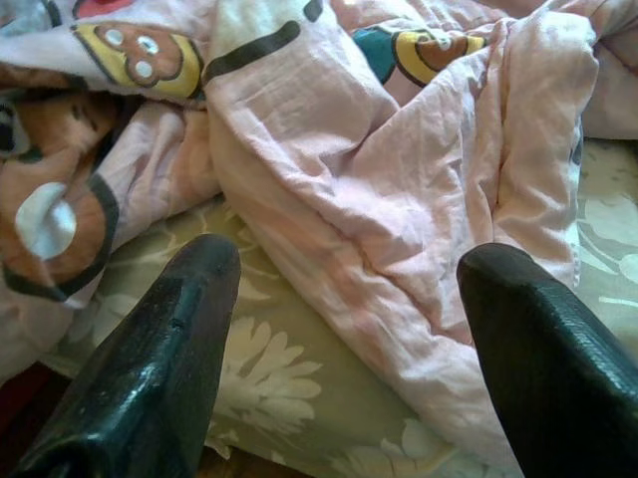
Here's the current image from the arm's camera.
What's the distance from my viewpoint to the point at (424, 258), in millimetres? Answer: 225 mm or so.
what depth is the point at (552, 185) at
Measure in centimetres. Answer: 22.9 cm.
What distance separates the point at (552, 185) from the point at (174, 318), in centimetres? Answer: Just about 23.1 cm.
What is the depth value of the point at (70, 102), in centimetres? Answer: The depth is 22.8 cm.
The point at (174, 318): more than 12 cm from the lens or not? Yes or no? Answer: no
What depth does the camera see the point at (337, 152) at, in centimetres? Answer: The point at (337, 152) sits about 23.5 cm away.
